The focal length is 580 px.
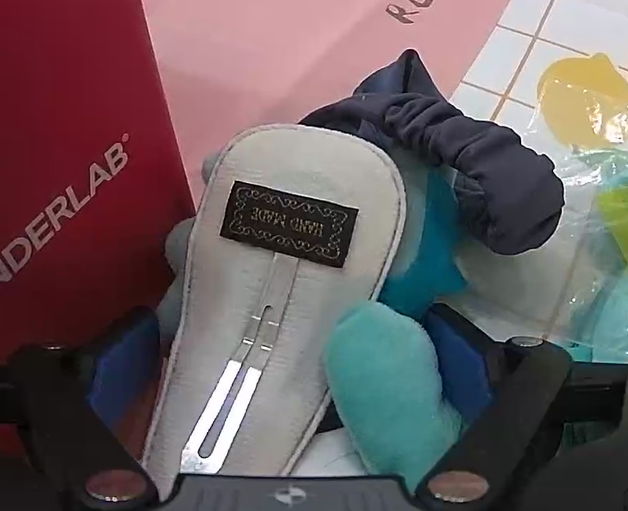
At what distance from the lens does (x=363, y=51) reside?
0.25m

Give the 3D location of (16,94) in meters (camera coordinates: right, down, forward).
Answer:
(-0.057, -0.029, 0.098)

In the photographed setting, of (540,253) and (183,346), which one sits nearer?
(183,346)

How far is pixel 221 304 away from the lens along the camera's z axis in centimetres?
14.5

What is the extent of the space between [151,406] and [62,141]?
0.253ft

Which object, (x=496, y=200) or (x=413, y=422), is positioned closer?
(x=413, y=422)

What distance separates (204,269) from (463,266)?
7.2 cm

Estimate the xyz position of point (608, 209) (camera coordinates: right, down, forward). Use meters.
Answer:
(0.089, -0.011, 0.159)

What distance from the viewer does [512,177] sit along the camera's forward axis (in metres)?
0.14

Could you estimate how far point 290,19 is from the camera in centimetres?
26.8

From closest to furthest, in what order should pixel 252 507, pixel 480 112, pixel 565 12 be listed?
pixel 252 507
pixel 480 112
pixel 565 12

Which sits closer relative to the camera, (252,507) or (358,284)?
(252,507)

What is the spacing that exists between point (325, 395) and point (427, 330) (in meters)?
0.03

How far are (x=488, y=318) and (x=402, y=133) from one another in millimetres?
57

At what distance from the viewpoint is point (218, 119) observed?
0.23m

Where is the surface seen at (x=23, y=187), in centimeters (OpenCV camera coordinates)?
(-6.0, -1.3, 11.0)

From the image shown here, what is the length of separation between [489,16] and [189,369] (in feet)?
0.72

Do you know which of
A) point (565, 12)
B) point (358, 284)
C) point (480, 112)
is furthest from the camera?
point (565, 12)

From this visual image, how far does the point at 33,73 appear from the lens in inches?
3.91

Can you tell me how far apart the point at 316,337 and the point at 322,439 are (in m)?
0.03

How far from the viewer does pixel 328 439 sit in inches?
5.35

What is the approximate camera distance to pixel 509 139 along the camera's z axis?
144mm

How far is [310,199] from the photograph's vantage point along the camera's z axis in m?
0.15
